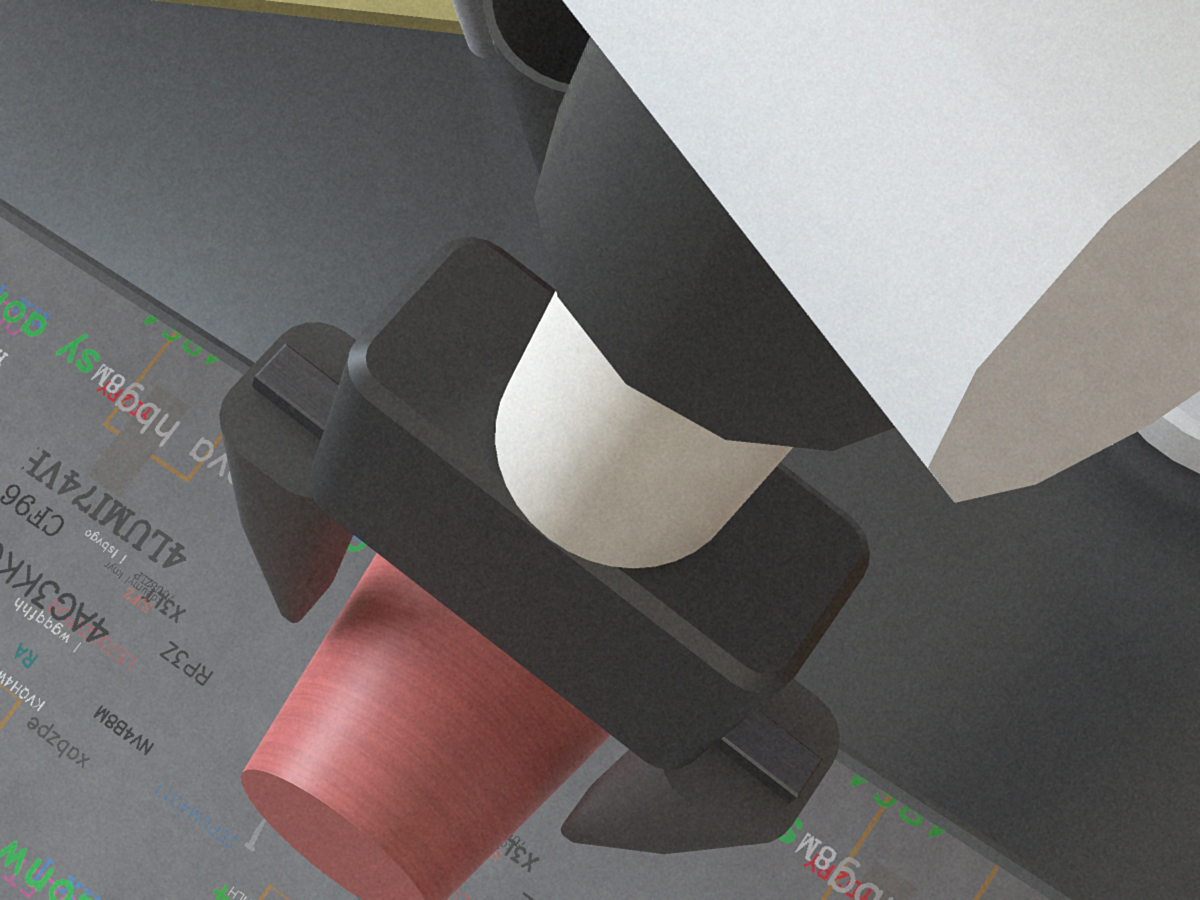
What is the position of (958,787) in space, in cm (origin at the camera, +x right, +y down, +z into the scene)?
(11.4, 10.7, 62.9)

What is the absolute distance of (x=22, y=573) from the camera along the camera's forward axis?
135.1 cm

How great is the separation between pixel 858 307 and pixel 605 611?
6.38 inches

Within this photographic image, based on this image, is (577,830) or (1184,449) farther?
(1184,449)

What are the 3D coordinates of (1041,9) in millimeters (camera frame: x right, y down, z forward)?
(35, -35, 155)

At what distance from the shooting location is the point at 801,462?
67.1 cm

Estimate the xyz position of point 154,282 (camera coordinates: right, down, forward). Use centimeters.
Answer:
(-16.3, -6.1, 72.5)

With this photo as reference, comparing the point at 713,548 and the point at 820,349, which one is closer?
the point at 820,349

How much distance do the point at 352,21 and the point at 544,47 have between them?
0.09m

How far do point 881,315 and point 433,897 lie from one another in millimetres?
308

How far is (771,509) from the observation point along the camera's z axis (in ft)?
1.10

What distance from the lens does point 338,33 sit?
0.75m

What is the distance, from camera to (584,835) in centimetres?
45.3

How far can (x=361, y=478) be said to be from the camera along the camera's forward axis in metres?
0.35

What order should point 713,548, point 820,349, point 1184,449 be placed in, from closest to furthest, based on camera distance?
point 820,349 → point 713,548 → point 1184,449

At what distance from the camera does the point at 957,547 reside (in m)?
0.66

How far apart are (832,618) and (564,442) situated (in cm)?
6.6

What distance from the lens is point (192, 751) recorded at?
4.247ft

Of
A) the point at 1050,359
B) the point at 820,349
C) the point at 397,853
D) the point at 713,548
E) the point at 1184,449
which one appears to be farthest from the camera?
the point at 1184,449

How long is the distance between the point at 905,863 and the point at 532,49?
0.69 meters

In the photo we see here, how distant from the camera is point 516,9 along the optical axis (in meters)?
0.67

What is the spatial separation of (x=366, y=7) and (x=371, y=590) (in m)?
0.34
